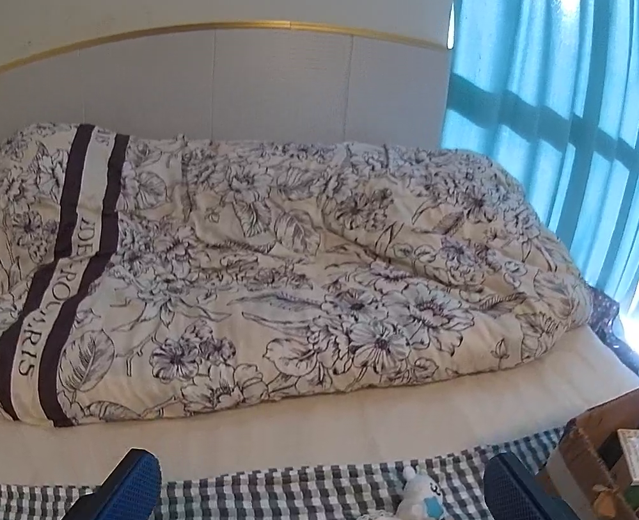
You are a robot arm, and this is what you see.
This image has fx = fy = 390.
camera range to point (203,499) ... 0.352 meters.
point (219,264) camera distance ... 0.683 meters.
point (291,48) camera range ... 1.049 meters.
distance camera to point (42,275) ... 0.576 meters.
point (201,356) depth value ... 0.483 meters.
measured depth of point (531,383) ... 0.539 meters.
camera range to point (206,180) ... 0.810 meters.
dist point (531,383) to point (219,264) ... 0.561 meters.
